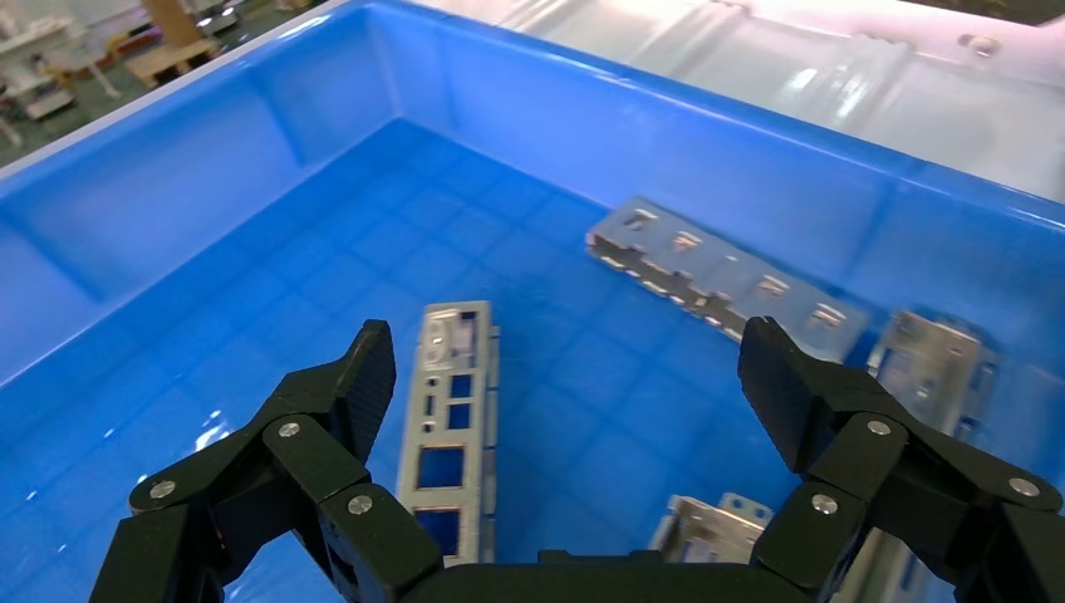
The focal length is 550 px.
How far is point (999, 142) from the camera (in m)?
0.301
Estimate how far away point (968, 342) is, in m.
0.208
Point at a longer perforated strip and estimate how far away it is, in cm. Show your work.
Pixel: (727, 283)
Edge pixels: (599, 223), (849, 349)
Span in pixels = √((849 - 599)² + (349 - 223)²) = 280 px
True span ≈ 12.2 cm
Depth = focal length · true span / span in pixels = 550 · 12.2 / 280 = 24.0 cm
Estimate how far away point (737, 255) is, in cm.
24.8
